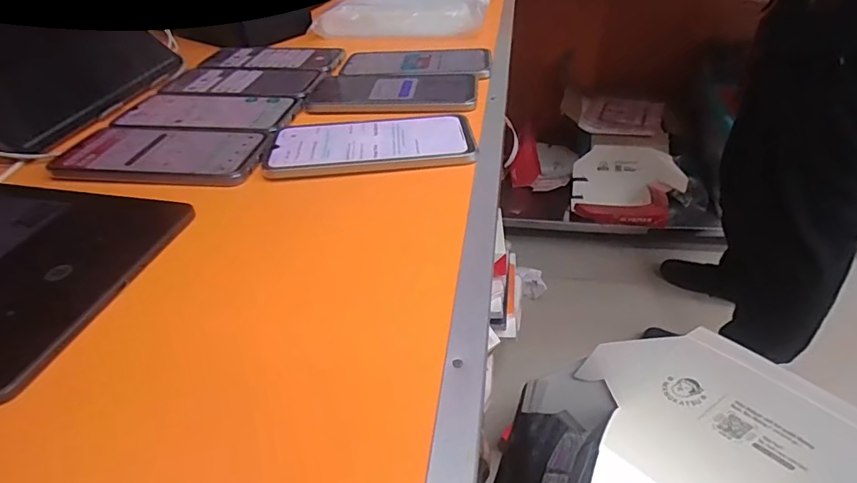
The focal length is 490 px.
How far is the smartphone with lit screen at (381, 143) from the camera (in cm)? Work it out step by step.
Edge pixels: (267, 154), (473, 138)
Actual size parallel to the image plane ≈ 17.4 cm
Size in the image = sqrt((473 - 267)^2 + (154 - 138)^2) = 207 px
Depth = focal length * actual size / size in the image = 490 * 17.4 / 207 = 41.2 cm
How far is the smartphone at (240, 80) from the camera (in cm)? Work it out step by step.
Edge pixels: (172, 80), (316, 84)
Actual size parallel to the image plane ≈ 16.1 cm
Size in the image = sqrt((316 - 172)^2 + (84 - 80)^2) = 144 px
Depth = focal length * actual size / size in the image = 490 * 16.1 / 144 = 54.8 cm
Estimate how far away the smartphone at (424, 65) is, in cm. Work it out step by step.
Edge pixels: (344, 64), (490, 63)
Actual size parallel to the image plane ≈ 16.9 cm
Size in the image = sqrt((490 - 344)^2 + (64 - 63)^2) = 146 px
Depth = focal length * actual size / size in the image = 490 * 16.9 / 146 = 56.7 cm
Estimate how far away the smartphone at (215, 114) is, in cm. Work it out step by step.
Edge pixels: (130, 109), (293, 114)
Actual size parallel to the image plane ≈ 16.0 cm
Size in the image = sqrt((293 - 130)^2 + (114 - 109)^2) = 163 px
Depth = focal length * actual size / size in the image = 490 * 16.0 / 163 = 48.1 cm
